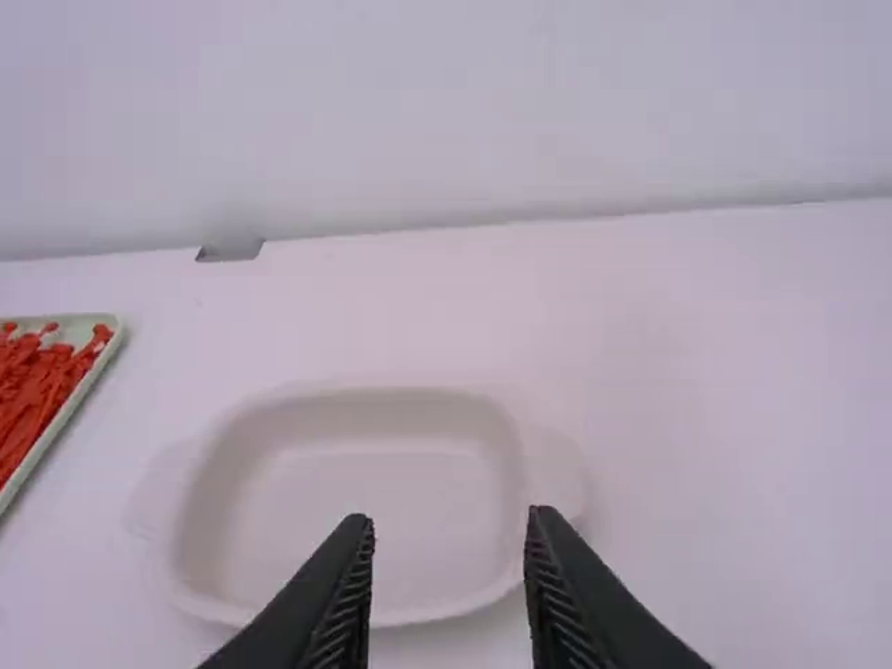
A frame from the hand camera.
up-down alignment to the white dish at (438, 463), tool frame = down: 14.0 centimeters
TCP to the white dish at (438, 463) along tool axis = 19.7 centimeters
